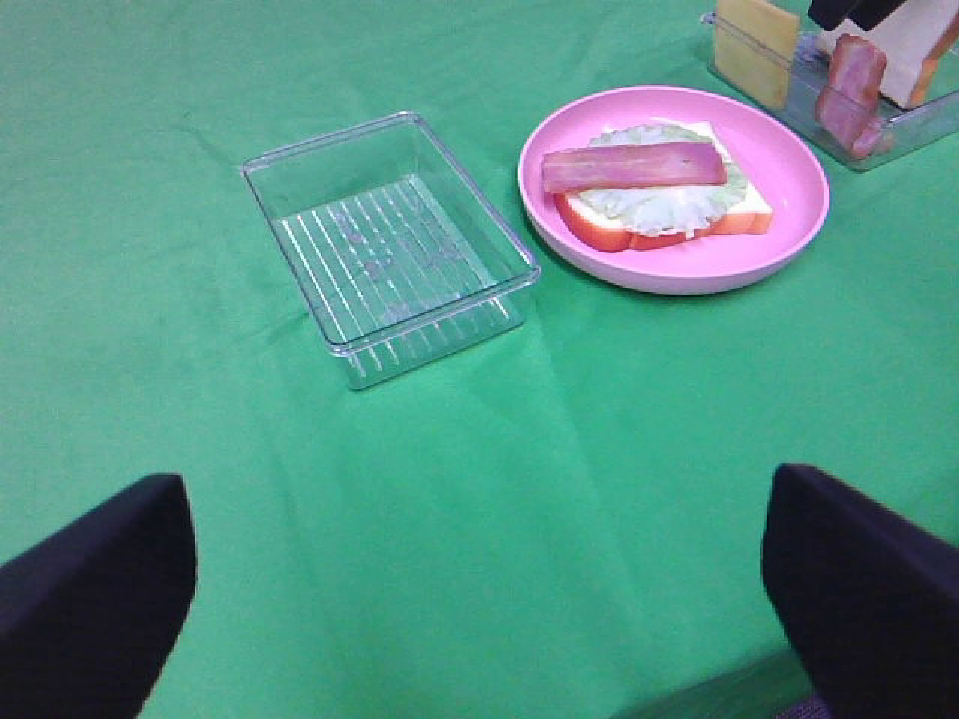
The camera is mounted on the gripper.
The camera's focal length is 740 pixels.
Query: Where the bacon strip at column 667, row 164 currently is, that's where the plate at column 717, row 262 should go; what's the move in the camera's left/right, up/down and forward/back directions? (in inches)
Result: Left 1.1 inches; up 2.8 inches; forward 0.9 inches
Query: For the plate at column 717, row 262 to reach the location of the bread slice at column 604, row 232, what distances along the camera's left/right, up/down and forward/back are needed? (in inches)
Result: Left 2.9 inches; up 0.8 inches; forward 0.1 inches
